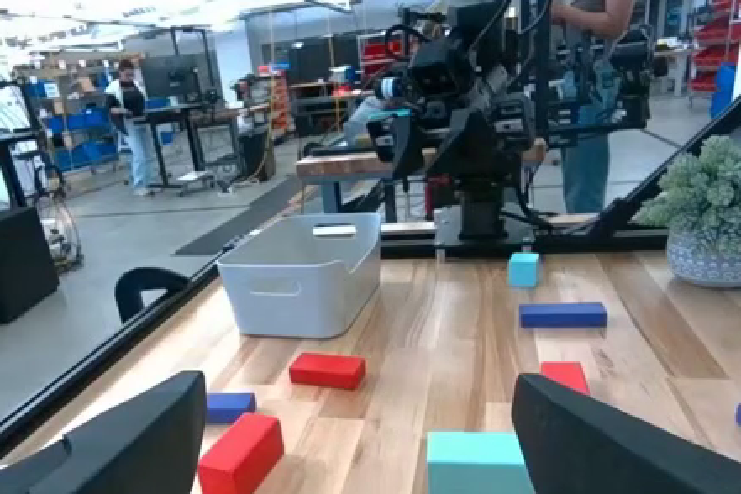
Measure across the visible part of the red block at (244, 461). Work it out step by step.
Actual span ≈ 3.8 cm
Endpoints: (220, 441), (264, 478)
Span in pixels = √((264 − 220)² + (478 − 441)²) = 57 px
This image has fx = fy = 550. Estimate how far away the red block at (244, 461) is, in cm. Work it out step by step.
Depth = focal length × actual span ÷ span in pixels = 550 × 3.8 ÷ 57 = 36.7 cm
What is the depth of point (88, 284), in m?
3.61
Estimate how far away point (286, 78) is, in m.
4.81
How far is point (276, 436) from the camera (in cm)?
38.2
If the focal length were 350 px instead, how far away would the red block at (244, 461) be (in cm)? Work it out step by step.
Depth = focal length × actual span ÷ span in pixels = 350 × 3.8 ÷ 57 = 23.3 cm
